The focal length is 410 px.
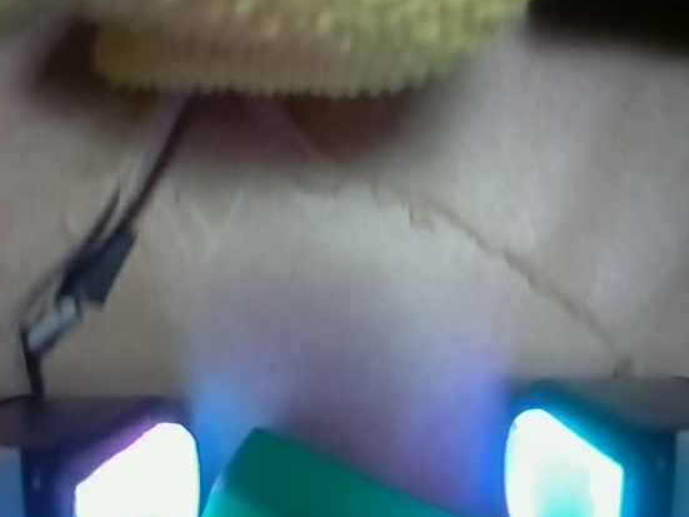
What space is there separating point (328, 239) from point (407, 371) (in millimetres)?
31

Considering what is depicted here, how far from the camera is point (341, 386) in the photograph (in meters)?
0.081

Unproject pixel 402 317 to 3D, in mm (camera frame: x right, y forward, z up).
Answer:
(12, 83, -12)

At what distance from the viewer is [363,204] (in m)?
0.085

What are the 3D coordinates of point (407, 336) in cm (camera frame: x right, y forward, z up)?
(1.3, 8.2, -1.5)

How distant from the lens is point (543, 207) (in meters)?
0.085

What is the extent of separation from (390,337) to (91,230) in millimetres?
65

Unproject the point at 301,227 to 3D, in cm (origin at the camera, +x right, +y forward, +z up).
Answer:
(-0.9, 8.5, 0.6)

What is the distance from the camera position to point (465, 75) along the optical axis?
0.087m

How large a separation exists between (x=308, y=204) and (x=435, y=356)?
4.0 cm

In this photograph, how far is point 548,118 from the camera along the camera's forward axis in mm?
86

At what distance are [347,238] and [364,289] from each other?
0.036ft

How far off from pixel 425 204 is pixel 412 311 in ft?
0.071

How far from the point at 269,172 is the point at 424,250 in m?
0.036

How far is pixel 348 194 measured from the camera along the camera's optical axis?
85 millimetres

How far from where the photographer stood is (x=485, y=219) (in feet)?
0.279

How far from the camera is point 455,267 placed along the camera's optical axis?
0.084 m

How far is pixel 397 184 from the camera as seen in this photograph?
0.085 meters
